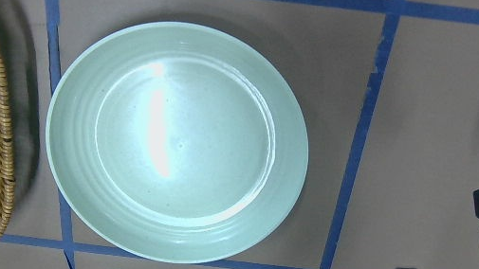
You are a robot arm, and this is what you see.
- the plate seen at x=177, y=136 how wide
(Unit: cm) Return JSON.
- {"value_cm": 19.1}
